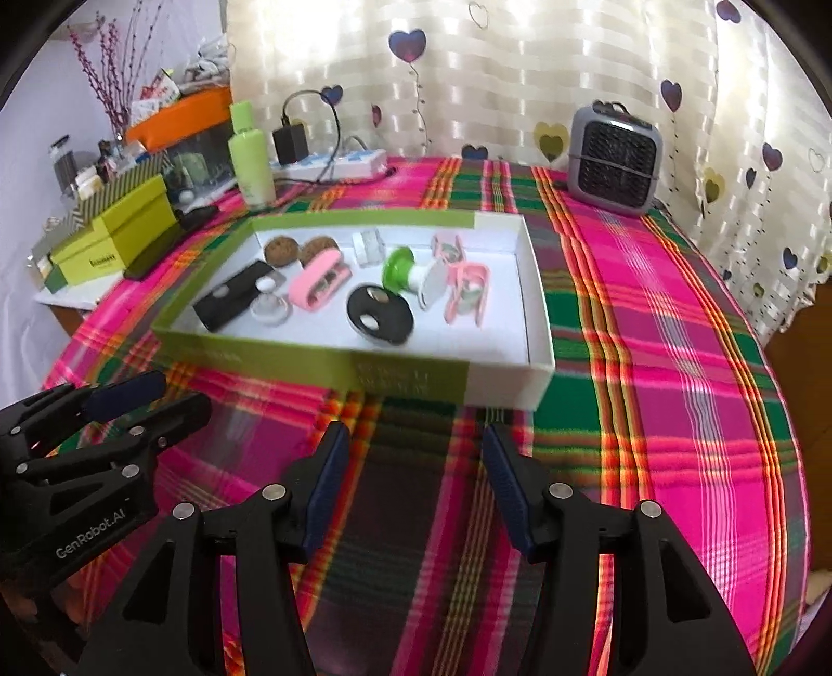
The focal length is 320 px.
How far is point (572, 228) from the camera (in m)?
0.279
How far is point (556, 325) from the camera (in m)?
0.188
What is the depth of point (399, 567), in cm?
10.6
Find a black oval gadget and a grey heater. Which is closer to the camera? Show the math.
Black oval gadget: pixel (379, 315), depth: about 17.3 cm
Grey heater: pixel (613, 148), depth: about 25.9 cm
Depths: 17.3 < 25.9
Closer: black oval gadget
